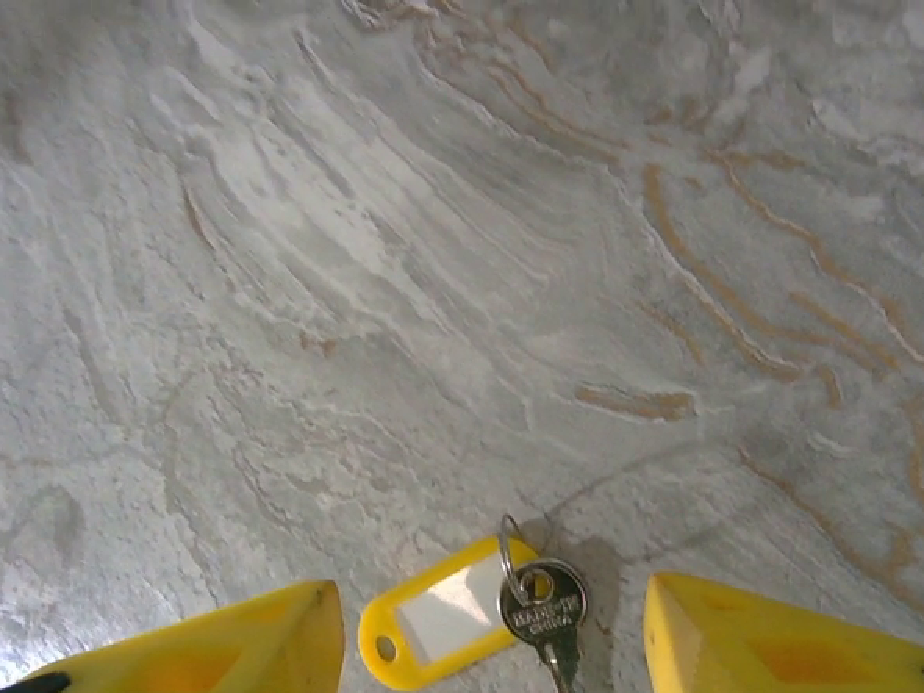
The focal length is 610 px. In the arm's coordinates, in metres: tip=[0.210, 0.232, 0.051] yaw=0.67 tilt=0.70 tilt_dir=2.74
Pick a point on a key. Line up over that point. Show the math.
Key: at (549, 617)
Spot straight below the gripper: (555, 574)
Error right in the image ≈ -0.001 m
Error up in the image ≈ -0.008 m
Image right, in the arm's axes = (cos(yaw), sin(yaw)) = (cos(0.67), sin(0.67)) = (0.784, 0.621)
Image up, in the arm's axes = (-sin(yaw), cos(yaw)) = (-0.621, 0.784)
Move = error right * image right + error up * image up = -0.001 * (0.784, 0.621) + (-0.008) * (-0.621, 0.784) = (0.004, -0.007) m
Target = tip + move = (0.210, 0.232) + (0.004, -0.007) = (0.214, 0.225) m
Length of the move = sqrt(0.004^2 + (-0.007)^2) = 0.008 m
Lined up before moving (within 0.02 m)? 0.008 < 0.02, so yes
